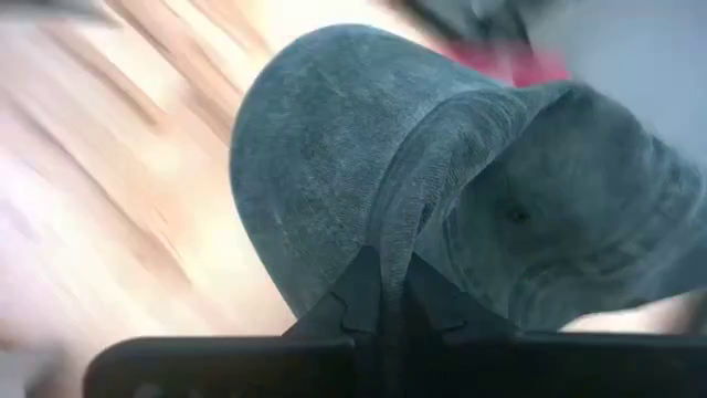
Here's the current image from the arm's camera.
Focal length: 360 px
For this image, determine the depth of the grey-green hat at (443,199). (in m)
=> 0.100 metres.
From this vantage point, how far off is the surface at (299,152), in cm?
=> 12.9 centimetres.
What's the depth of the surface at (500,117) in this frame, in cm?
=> 10.4 centimetres.
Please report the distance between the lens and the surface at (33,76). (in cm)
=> 37.0 centimetres.
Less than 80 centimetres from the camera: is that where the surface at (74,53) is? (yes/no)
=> Yes.
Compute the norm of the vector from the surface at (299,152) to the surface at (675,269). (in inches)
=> 5.9 inches.
